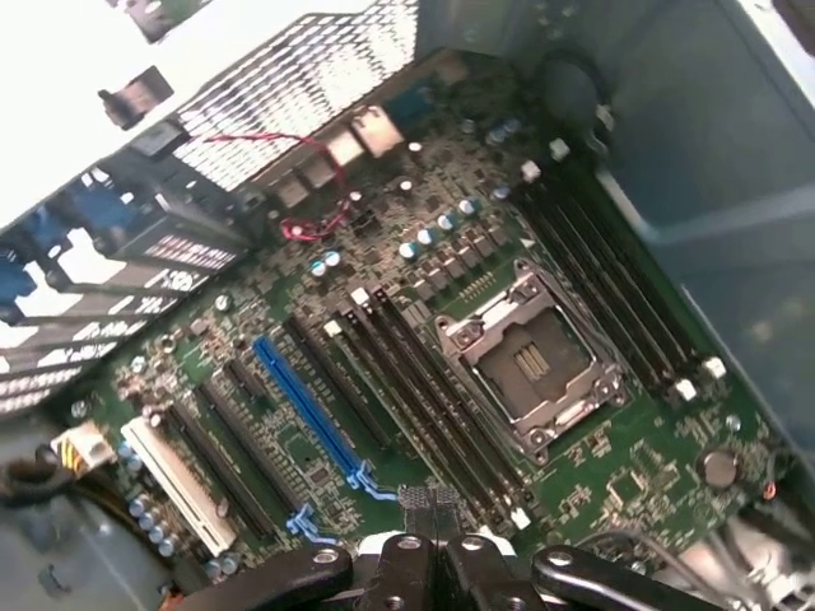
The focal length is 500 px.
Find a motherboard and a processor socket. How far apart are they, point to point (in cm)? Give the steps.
Motherboard: pixel (481, 349), depth ≈ 27.7 cm
Processor socket: pixel (527, 346), depth ≈ 28.6 cm
Gap across the image ≈ 2.8 cm
Depth gap = 28.6 - 27.7 = 0.9 cm
Distance = √(gap across the image² + depth gap²) = √(2.8² + 0.9²) = 2.9 cm
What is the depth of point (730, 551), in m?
0.303
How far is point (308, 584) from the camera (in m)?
0.080
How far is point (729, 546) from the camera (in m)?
0.303
